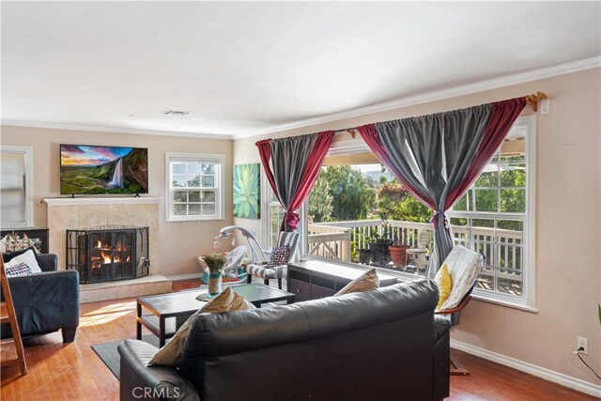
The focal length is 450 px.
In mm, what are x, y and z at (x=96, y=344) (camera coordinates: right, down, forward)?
(-1948, 1370, 4270)

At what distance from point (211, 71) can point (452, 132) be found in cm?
218

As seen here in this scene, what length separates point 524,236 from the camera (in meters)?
3.70

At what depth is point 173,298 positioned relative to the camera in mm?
4203

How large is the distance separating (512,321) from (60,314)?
4.04 m

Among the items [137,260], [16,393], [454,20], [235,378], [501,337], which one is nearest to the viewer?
[235,378]

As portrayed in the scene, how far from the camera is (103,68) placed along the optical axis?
3453 millimetres

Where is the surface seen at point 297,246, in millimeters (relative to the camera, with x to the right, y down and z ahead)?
(-44, 619, 6027)

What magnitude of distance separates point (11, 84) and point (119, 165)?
2811 millimetres

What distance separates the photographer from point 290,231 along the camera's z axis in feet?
20.2

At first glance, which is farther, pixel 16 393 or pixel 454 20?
pixel 16 393

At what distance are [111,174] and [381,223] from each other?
403 cm

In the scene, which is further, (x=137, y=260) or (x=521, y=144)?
(x=137, y=260)

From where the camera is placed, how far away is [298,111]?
5324 mm

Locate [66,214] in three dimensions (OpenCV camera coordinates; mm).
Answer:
(-3277, 197, 6262)

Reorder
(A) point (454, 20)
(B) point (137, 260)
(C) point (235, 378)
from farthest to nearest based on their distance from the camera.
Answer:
(B) point (137, 260) > (A) point (454, 20) > (C) point (235, 378)

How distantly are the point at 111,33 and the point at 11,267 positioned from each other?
271cm

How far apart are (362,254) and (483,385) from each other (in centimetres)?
266

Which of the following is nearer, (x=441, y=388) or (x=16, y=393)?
(x=441, y=388)

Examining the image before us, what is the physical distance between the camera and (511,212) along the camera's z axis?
3873 millimetres

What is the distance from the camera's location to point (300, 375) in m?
2.11

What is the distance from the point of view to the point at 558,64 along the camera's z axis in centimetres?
334

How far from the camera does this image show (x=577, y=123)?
333 cm
